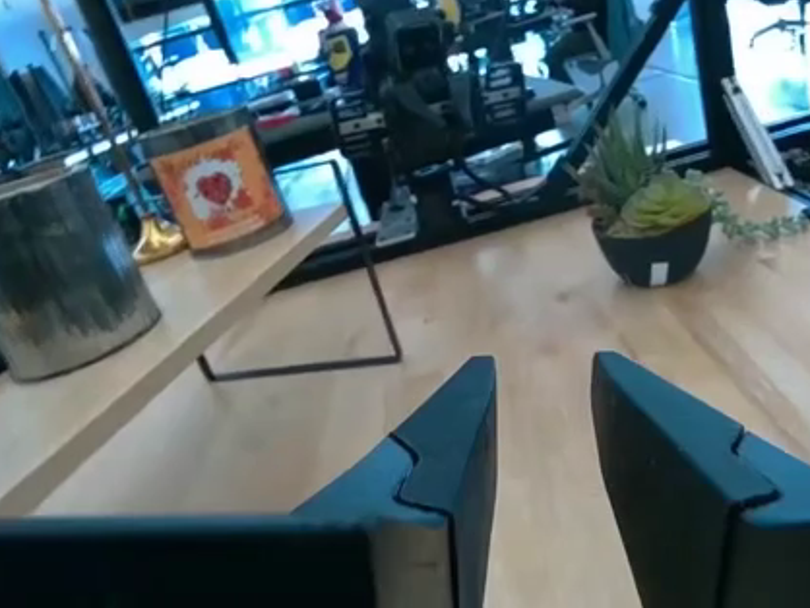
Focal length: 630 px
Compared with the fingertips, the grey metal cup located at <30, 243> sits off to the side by 21.5 centimeters to the left.
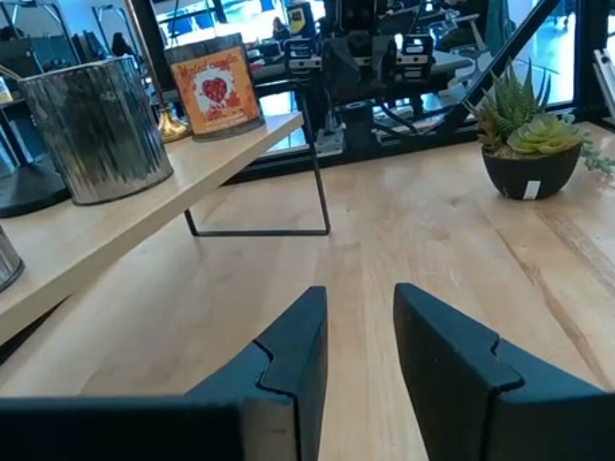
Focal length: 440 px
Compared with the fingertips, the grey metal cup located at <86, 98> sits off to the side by 15.5 centimeters to the left.
